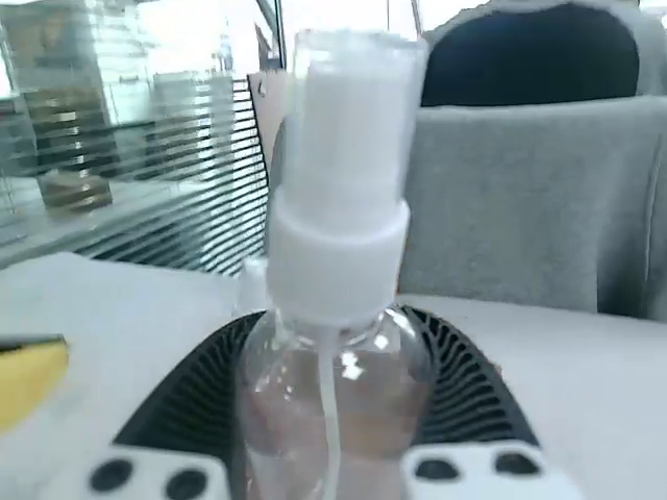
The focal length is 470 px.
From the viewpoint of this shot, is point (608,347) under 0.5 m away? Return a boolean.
true
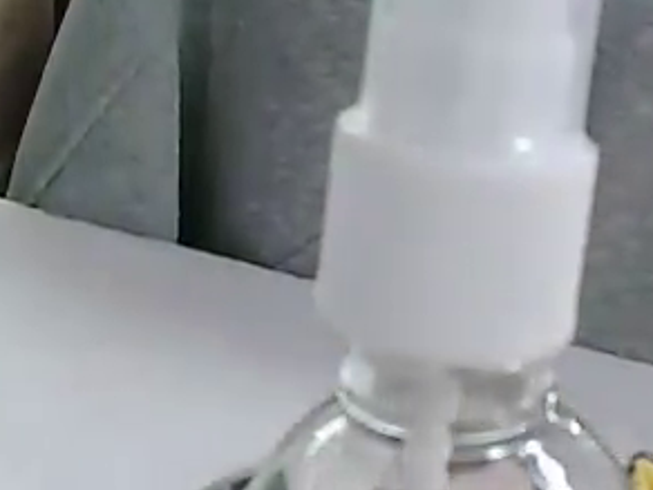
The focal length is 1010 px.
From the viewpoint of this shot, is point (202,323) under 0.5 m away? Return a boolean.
true
